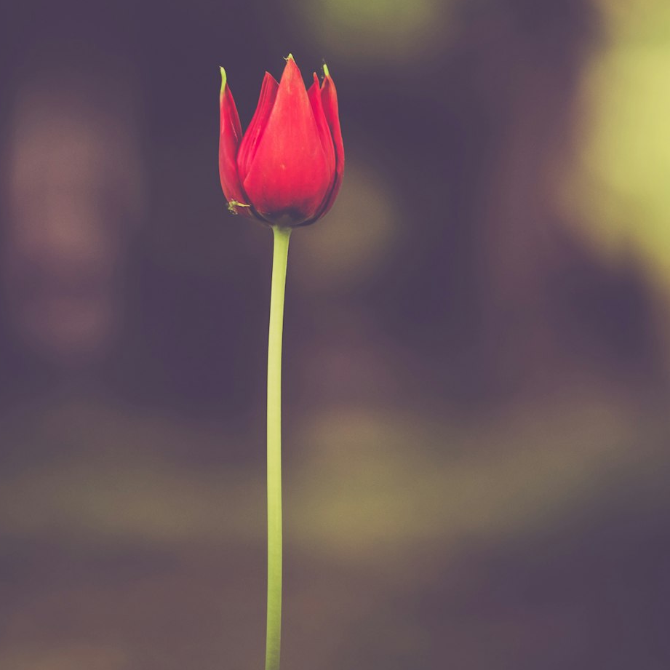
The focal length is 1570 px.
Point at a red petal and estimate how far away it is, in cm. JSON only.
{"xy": [289, 158], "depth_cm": 50.8}
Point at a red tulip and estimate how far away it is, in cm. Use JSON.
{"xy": [283, 150], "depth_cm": 50.8}
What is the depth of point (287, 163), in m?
0.51
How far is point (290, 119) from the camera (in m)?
0.51
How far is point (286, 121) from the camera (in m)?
0.51
